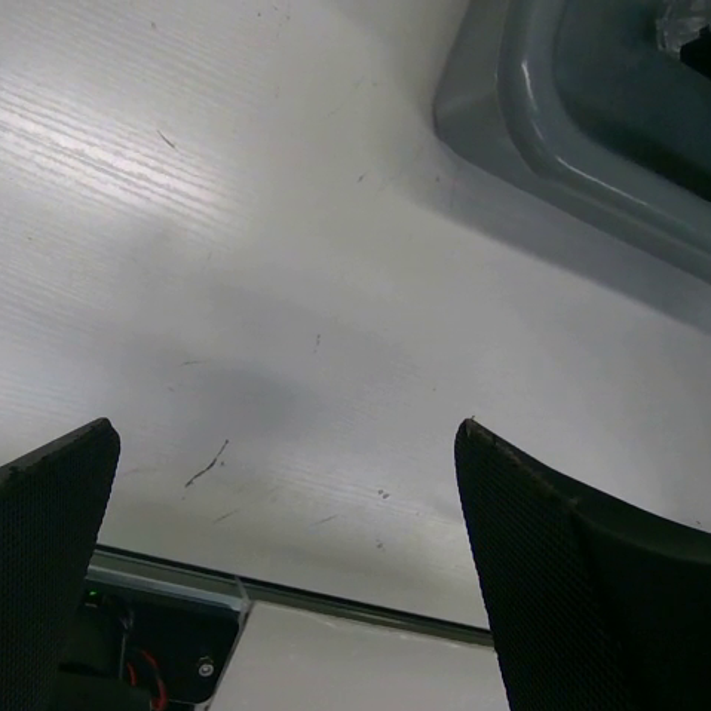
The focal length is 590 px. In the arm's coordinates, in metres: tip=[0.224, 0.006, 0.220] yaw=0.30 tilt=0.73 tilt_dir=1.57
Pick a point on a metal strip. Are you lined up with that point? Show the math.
Metal strip: pixel (336, 604)
Where the gripper would land, going straight down: (208, 322)
Gap right in the image ~ 0.086 m
Gap up in the image ~ -0.206 m
Image right, in the arm's axes = (cos(yaw), sin(yaw)) = (cos(0.30), sin(0.30)) = (0.955, 0.296)
Image up, in the arm's axes = (-sin(yaw), cos(yaw)) = (-0.296, 0.955)
Move = gap right * image right + gap up * image up = 0.086 * (0.955, 0.296) + (-0.206) * (-0.296, 0.955) = (0.143, -0.171) m
New position = tip + move = (0.224, 0.006) + (0.143, -0.171) = (0.367, -0.165) m
Length of the move = sqrt(0.143**2 + (-0.171)**2) = 0.223 m
Lined up (within 0.02 m)? 0.223 >= 0.02, so no
